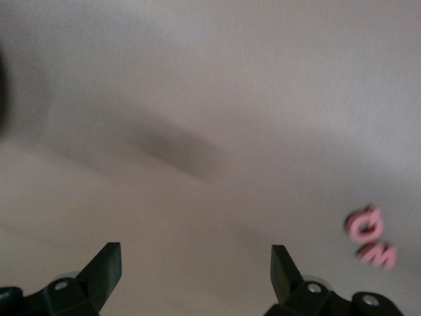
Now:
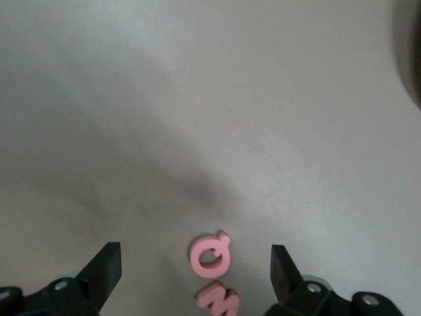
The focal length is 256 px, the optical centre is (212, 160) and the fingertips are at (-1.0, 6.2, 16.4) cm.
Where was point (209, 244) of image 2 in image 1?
[364, 218]
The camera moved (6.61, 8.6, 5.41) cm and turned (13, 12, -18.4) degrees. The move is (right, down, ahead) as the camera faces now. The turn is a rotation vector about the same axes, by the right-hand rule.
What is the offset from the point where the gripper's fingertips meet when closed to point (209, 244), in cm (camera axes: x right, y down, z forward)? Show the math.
Same point in image 1: (364, 218)
Lens distortion: small
Corrected for the turn = (364, 218) rotated by (-13, -12, 18.4) degrees = (276, 313)
Shift in y = 313 - 244 = 69 px
Pixels from centre = 313 - 160 = 153 px
Depth = (focal length * move down - pixels from centre * move ahead) / shift = (256 * 8.6 - 153 * 5.41) / 69 = (2201.6 - 827.73) / 69 = 1373.87 / 69 = 19.9 cm
Right of the camera = (x - centre x) * depth / focal length = (209 - 212) * 19.9 / 256 = -0.2 cm
Down from the camera = (y - centre y) * depth / focal length = (244 - 160) * 19.9 / 256 = 6.5 cm
From the fingertips = (right, down, depth) - fingertips = (-0.2, 6.5, 19.9) - (-1.0, 6.2, 16.4) = (0.8, 0.3, 3.5) cm
Would closing now pinch that exact spot? no
